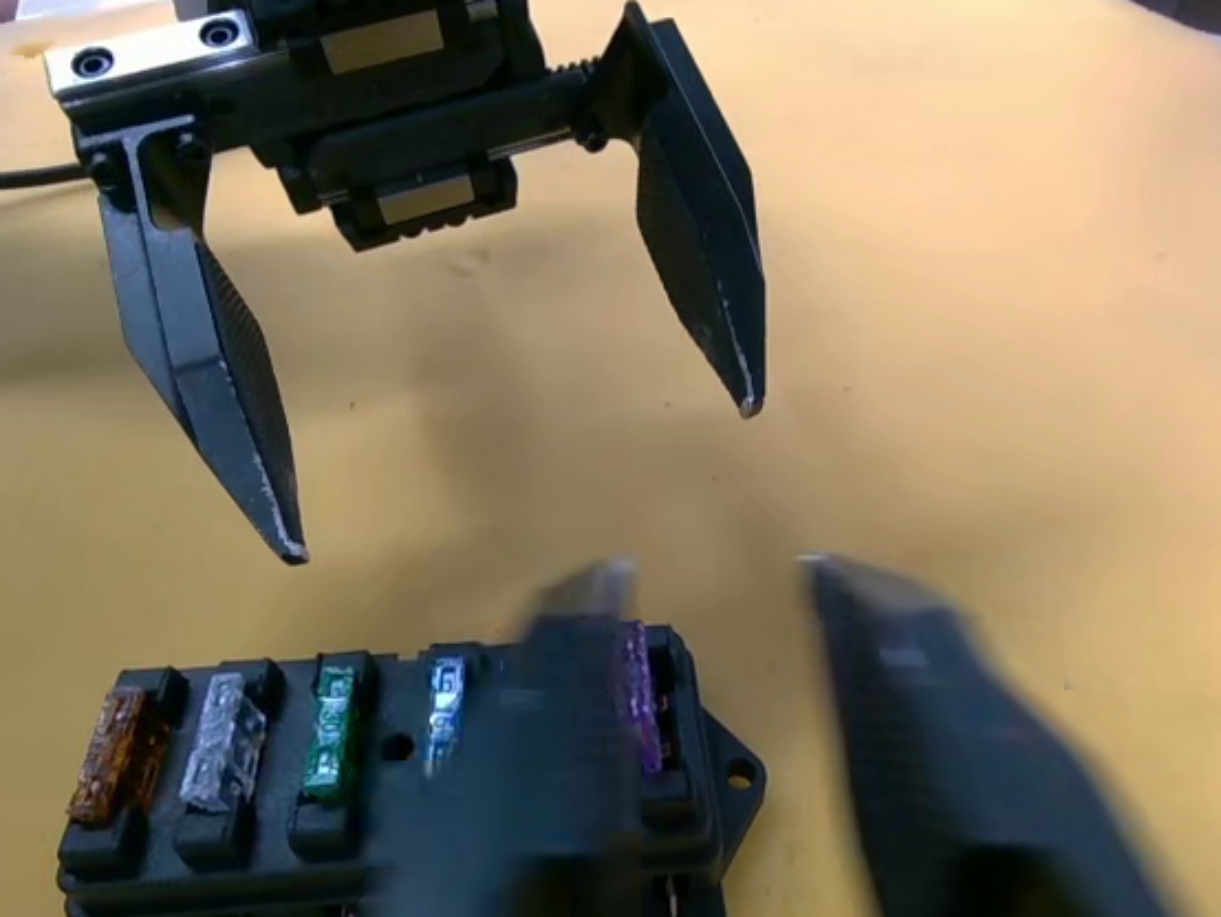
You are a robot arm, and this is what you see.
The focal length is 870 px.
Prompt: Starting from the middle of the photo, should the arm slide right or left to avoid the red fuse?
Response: right

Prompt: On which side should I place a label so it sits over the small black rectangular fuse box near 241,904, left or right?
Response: left

